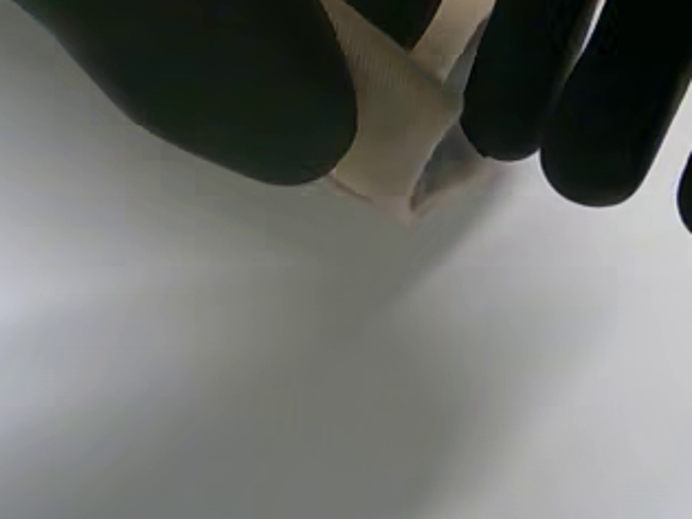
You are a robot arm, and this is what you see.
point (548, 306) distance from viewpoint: 0.41 meters.
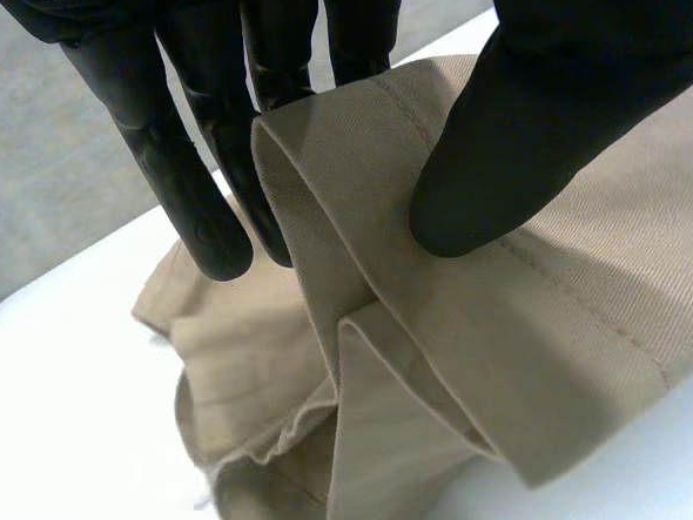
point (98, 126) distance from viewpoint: 0.65 meters.
